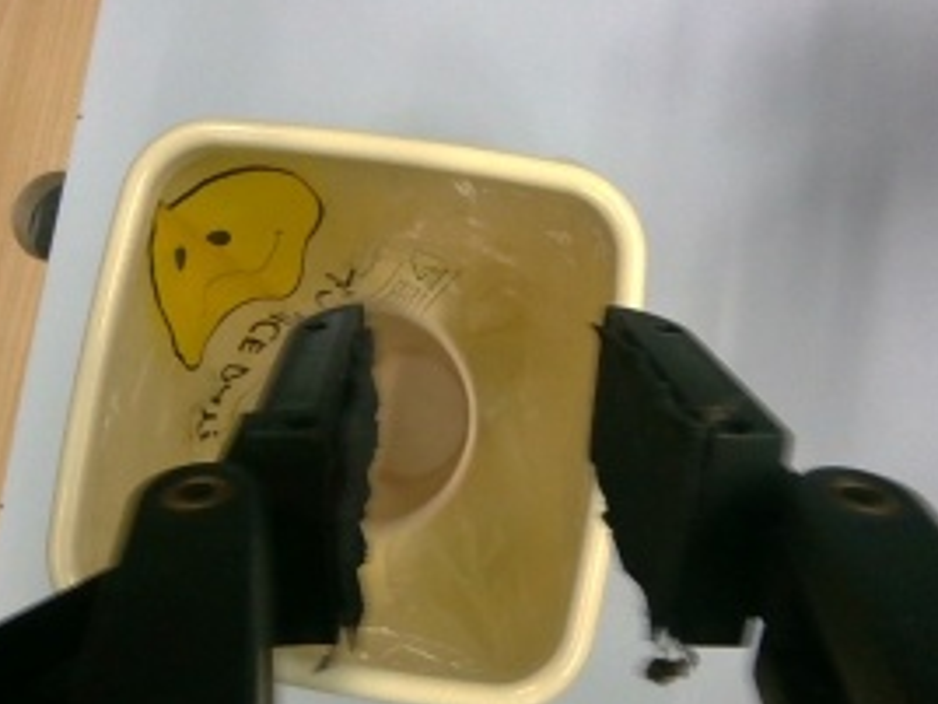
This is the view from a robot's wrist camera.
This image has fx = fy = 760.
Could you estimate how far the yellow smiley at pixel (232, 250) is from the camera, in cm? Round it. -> 27
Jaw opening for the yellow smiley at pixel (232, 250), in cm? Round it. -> 6
